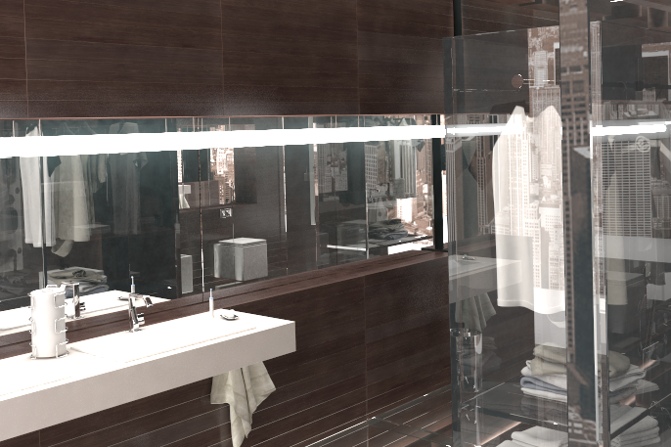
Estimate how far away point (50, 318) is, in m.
3.289
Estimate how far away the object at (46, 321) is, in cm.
335.9
